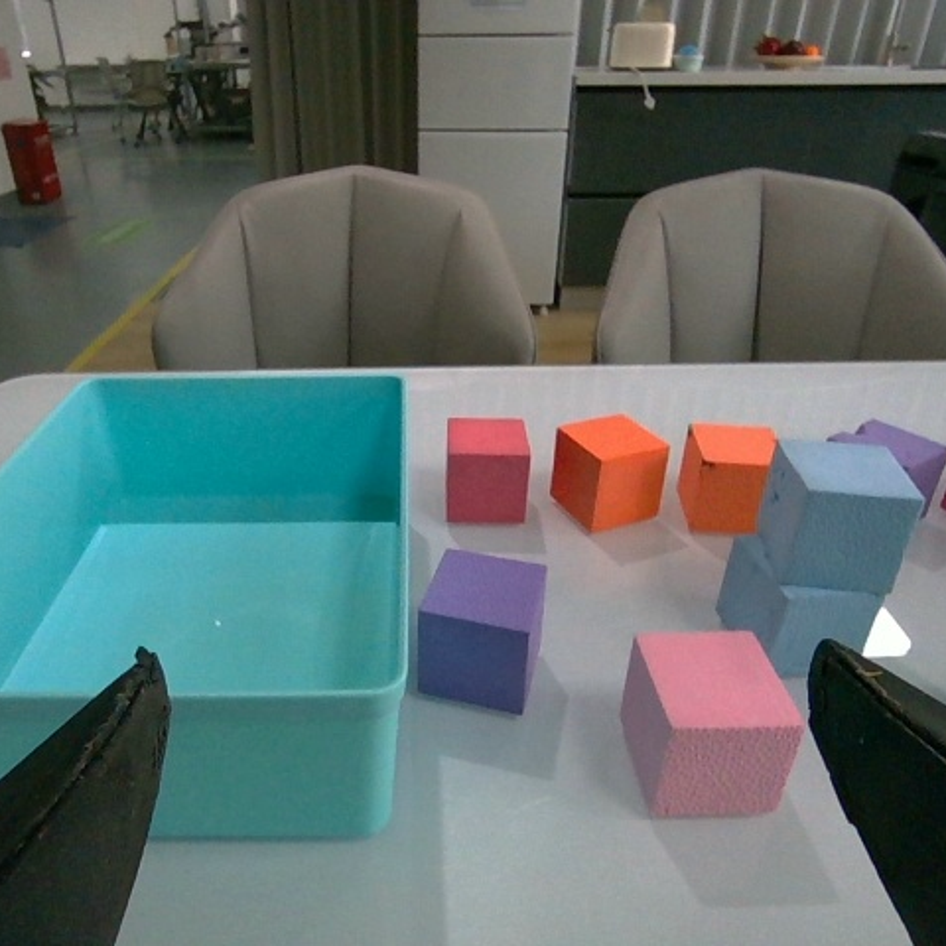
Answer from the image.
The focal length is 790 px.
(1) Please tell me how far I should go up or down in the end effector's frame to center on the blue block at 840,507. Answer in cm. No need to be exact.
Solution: 14cm down.
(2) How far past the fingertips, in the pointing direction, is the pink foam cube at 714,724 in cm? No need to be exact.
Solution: About 16cm.
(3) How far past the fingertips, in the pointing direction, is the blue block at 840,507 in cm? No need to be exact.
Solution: About 26cm.
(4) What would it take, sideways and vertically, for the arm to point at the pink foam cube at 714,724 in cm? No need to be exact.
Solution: 13cm to the right and 19cm down.
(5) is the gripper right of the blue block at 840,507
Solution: No.
